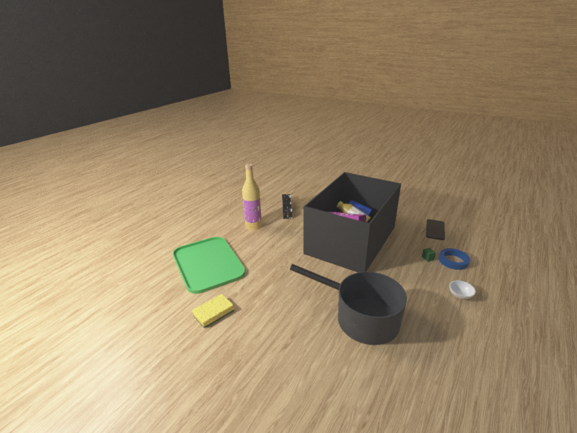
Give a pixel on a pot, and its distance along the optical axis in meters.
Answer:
[366,301], 1.172 meters

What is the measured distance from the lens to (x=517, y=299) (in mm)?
1169

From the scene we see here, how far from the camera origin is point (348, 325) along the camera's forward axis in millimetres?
1030

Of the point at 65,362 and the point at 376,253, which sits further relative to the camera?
the point at 376,253

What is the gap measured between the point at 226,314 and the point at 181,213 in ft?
2.510

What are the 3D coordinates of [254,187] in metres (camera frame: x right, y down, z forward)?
(-0.144, -0.122, 1.494)

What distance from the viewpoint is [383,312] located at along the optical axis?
1.125m

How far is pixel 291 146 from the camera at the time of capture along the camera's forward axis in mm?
2590

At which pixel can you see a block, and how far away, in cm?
(428, 255), 134.1 cm

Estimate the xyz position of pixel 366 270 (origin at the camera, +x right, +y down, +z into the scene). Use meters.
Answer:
(0.290, 0.201, 1.305)

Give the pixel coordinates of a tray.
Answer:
(208, 265)

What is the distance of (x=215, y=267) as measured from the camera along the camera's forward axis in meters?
1.350

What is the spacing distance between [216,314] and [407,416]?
604 mm

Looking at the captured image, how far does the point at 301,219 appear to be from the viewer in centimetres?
165.6

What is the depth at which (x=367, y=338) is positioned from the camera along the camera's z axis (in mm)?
1011

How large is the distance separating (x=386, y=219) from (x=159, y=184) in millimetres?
1338

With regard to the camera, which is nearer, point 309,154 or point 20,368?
point 20,368

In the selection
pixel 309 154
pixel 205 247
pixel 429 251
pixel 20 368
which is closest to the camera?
pixel 20 368

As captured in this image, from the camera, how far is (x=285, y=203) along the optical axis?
171.2 cm

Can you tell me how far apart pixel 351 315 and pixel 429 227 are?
0.752 m
